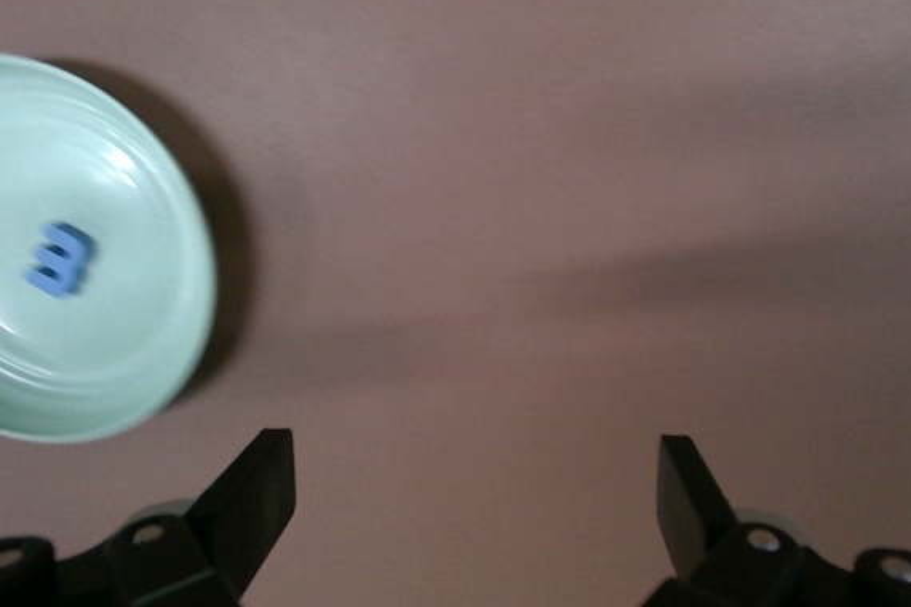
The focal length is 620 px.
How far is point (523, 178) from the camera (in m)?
0.310
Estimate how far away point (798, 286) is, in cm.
31.4
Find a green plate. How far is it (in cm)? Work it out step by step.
Location: (107, 294)
Edges: (107, 96), (107, 435)
Size in the image = 435 - 96 = 339 px
Real size ~ 17.6 cm
Depth = focal length * real size / size in the image = 620 * 17.6 / 339 = 32.2 cm
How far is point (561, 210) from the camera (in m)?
0.312
